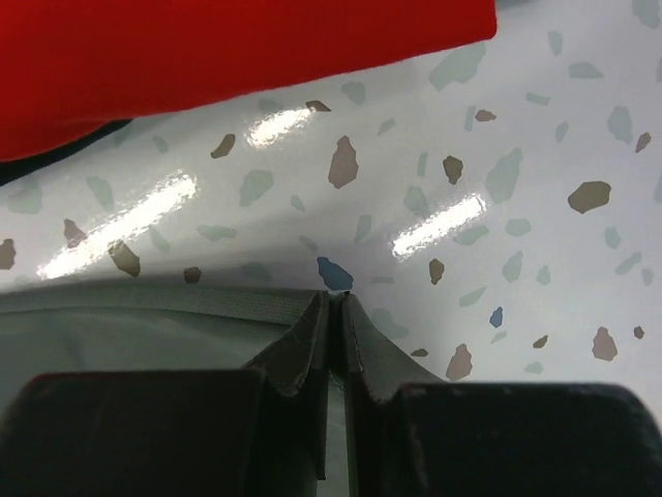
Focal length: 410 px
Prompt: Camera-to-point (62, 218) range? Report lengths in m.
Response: 0.192

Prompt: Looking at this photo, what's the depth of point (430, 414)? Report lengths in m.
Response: 0.031

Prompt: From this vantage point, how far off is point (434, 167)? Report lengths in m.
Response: 0.183

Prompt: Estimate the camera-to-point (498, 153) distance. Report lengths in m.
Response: 0.180

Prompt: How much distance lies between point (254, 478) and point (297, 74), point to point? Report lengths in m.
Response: 0.099

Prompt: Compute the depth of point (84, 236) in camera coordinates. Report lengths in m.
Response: 0.195

